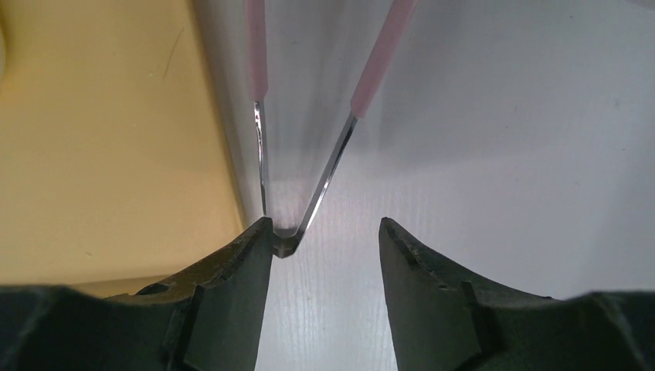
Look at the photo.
Q1. Let me know the depth of pixel (421, 131). Tell me briefly.
A1. Approximately 15.9 cm.

Q2. At what distance from the camera does pixel (383, 72) appear? Tell me briefly.
A2. About 14.6 cm.

Q3. Tell me the distance between the camera and pixel (313, 62). Tell me briefly.
A3. 14.3 cm.

Q4. In terms of depth, which comes first from the camera: pixel (198, 77) or pixel (314, 233)? Tell me briefly.
A4. Pixel (198, 77) sits closer.

Q5. Can you tell if pixel (271, 15) is closer to the camera than pixel (202, 141)?
A5. yes

